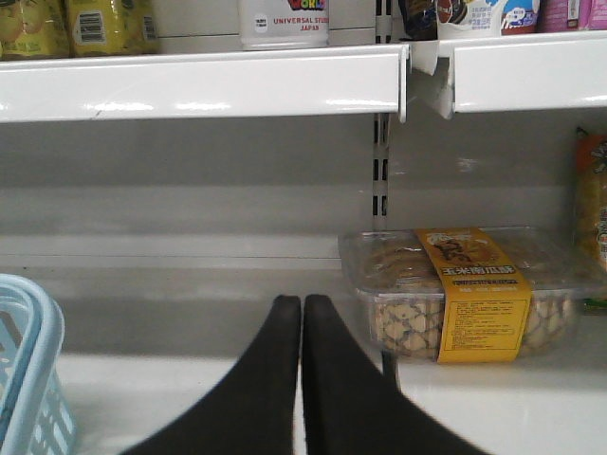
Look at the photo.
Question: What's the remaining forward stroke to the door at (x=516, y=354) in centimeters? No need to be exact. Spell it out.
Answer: not found

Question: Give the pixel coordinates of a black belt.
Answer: not visible

